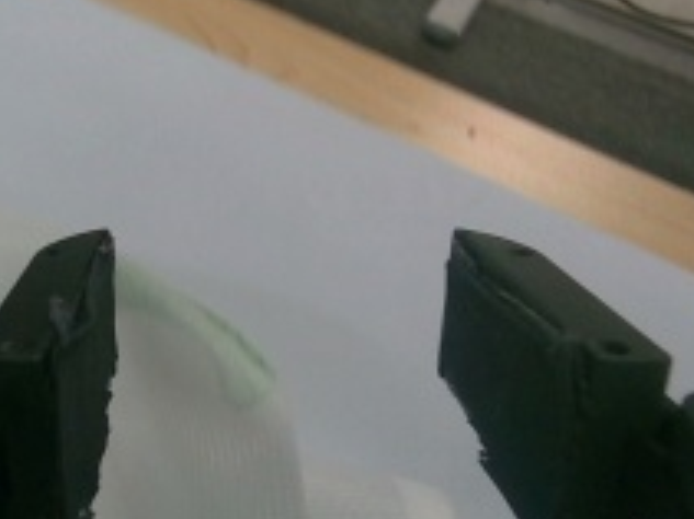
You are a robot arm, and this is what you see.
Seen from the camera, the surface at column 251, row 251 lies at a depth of 21.3cm.
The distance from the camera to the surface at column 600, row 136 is 134.6cm.
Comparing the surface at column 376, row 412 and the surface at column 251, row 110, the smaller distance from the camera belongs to the surface at column 376, row 412.
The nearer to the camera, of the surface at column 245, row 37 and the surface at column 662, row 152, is the surface at column 245, row 37.
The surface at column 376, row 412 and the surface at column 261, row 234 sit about 6.3cm from each other.
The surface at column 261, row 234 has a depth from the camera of 21.8cm.
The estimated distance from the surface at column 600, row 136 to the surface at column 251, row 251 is 124.3cm.
